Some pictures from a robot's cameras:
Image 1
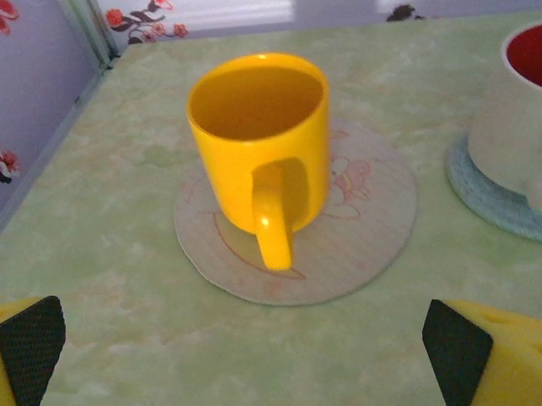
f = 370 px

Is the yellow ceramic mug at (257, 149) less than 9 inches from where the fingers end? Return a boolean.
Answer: True
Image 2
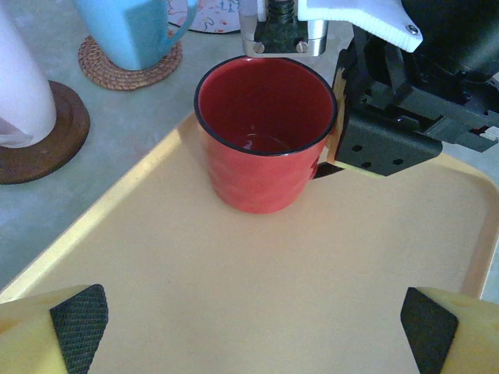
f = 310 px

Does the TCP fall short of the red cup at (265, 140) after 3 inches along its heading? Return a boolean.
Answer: True
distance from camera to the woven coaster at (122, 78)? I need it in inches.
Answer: 12.1 inches.
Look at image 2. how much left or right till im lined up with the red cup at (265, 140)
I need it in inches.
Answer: Around 0.4 inches right.
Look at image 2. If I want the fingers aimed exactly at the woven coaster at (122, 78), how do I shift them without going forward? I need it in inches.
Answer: 5.3 inches left and 0.7 inches up in the gripper's frame.
